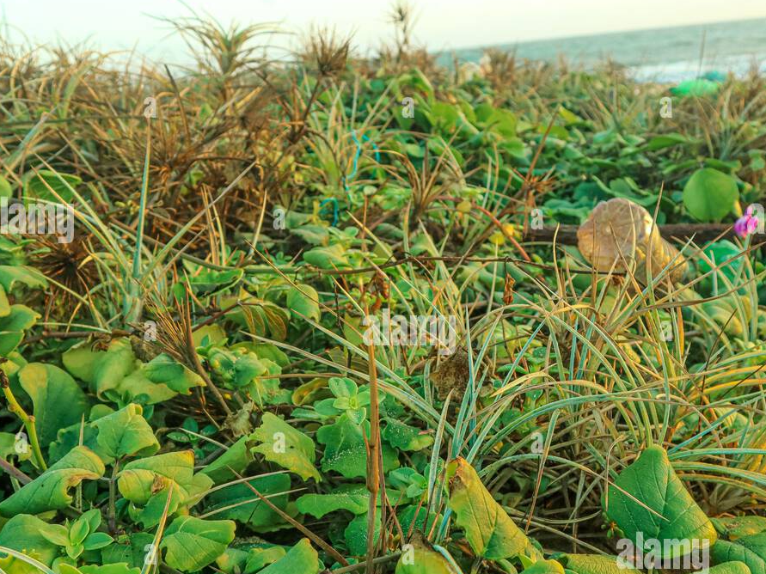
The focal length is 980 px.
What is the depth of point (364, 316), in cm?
100.0
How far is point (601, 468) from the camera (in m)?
0.906
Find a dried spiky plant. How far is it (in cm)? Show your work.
Location: (65, 273)
Endpoints: (55, 235), (70, 318)
Size in pixels = √((70 - 55)² + (318 - 235)²) = 84 px
Physical size ≈ 9.0 cm
Depth = focal length · physical size / size in pixels = 980 · 9.0 / 84 = 105.0 cm
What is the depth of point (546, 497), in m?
0.917
